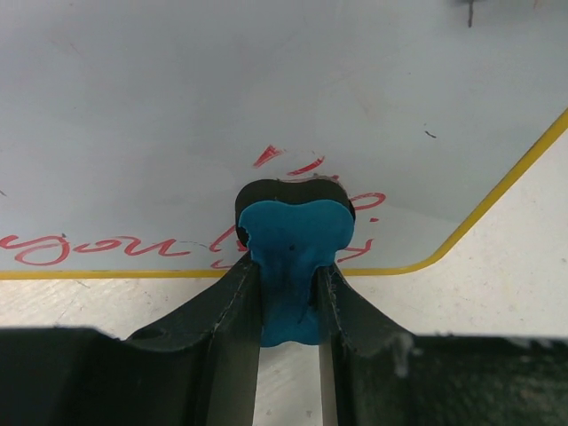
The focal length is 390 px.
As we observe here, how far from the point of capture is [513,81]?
3.96 inches

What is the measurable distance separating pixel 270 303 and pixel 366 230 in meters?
0.051

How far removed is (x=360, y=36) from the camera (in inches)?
3.54

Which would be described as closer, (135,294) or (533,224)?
(135,294)

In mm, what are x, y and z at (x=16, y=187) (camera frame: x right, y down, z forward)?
(-83, -8, 122)

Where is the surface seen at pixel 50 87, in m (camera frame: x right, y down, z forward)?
(-0.056, -0.030, 0.095)

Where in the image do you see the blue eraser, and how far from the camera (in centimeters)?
(294, 239), 12.4 centimeters

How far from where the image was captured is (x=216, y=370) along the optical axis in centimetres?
7.2

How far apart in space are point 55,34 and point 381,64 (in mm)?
74

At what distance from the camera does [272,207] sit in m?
0.119

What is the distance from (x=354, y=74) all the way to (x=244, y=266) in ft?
0.214

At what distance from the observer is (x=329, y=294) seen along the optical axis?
10.3cm

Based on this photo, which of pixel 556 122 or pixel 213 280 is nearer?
pixel 556 122

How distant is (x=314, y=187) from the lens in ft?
0.401

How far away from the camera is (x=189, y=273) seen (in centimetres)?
17.6

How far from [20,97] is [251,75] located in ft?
0.185

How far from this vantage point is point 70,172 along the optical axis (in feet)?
0.387

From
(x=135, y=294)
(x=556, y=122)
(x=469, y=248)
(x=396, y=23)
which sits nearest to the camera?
(x=396, y=23)
